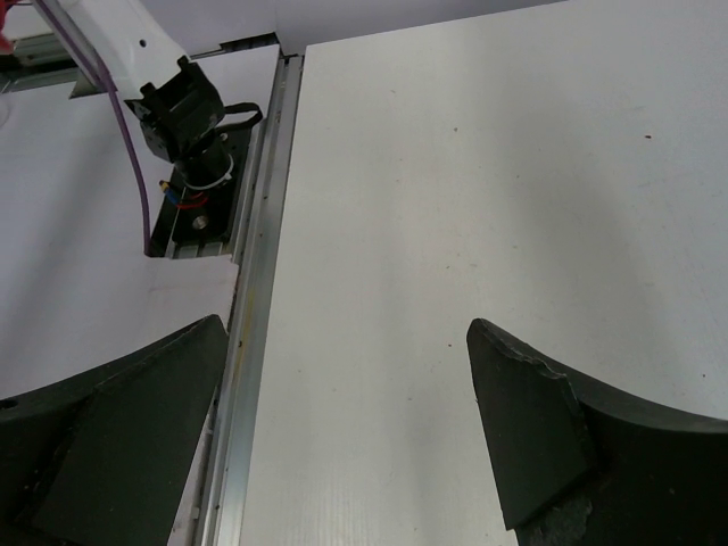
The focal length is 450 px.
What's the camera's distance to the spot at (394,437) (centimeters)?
35.7 centimeters.
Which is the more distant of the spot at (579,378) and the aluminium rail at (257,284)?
The aluminium rail at (257,284).
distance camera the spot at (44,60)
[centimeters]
81.3 centimeters.
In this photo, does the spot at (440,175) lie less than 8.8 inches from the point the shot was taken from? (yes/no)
No.
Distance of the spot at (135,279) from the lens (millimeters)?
500 millimeters.
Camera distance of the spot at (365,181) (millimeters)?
518 millimeters.
